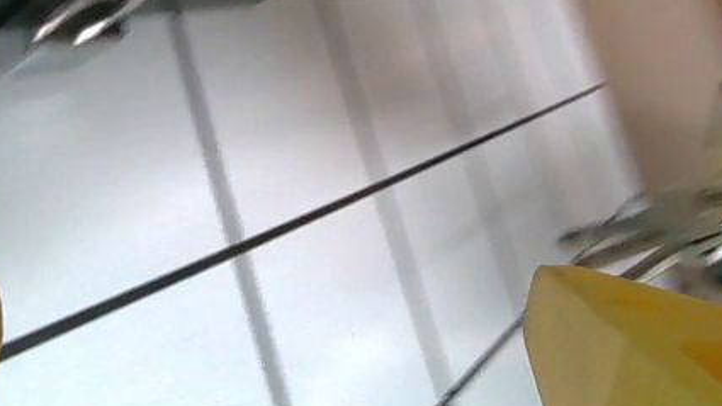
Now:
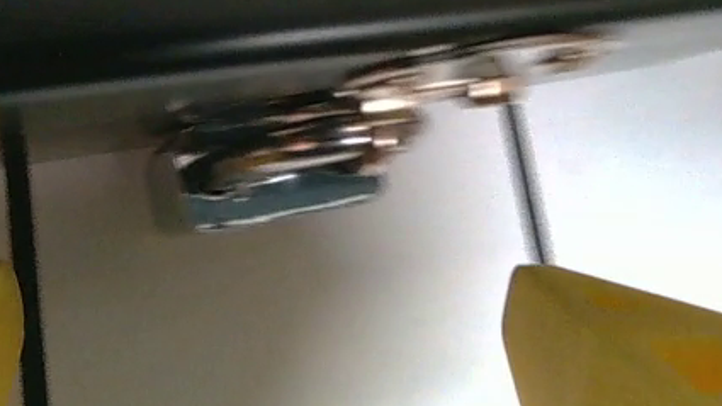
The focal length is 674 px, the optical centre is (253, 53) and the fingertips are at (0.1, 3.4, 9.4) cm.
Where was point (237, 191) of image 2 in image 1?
[47, 39]
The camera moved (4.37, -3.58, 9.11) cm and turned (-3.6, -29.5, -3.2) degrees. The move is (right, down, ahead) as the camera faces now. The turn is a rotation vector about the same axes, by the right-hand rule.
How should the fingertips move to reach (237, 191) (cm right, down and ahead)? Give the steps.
Match in image 1: (47, 39)
Lens distortion: small
Without the rotation = (47, 39) rotated by (3.6, 29.5, 3.2) degrees = (405, -5)
Shift in y = -5 - 191 = -196 px
Pixels from centre = -5 - 53 = -58 px
Depth = (focal length · move down - pixels from centre · move ahead) / shift = (674 · (-3.58) - (-58) · 9.11) / (-196) = (-2412.92 - (-528.38)) / (-196) = -1884.54 / (-196) = 9.6 cm
Right of the camera = (x - centre x) · depth / focal length = (237 - 253) · 9.6 / 674 = -0.2 cm
Down from the camera = (y - centre y) · depth / focal length = (191 - 53) · 9.6 / 674 = 2.0 cm
From the fingertips = (right, down, depth) - fingertips = (-0.2, 2.0, 9.6) - (0.1, 3.4, 9.4) = (-0.3, -1.4, 0.2) cm
Is that point where the fingertips would close? maybe
